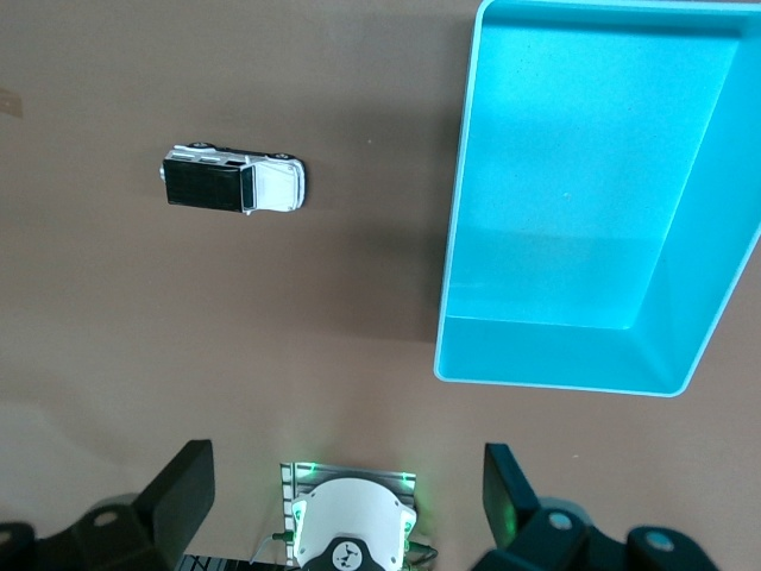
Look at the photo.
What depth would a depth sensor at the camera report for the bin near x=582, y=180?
44.3 cm
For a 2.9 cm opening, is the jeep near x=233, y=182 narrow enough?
nope
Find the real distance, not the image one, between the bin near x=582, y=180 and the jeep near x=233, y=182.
32.8 cm
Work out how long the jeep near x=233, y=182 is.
13.3 cm
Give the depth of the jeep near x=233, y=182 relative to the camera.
41.1 cm
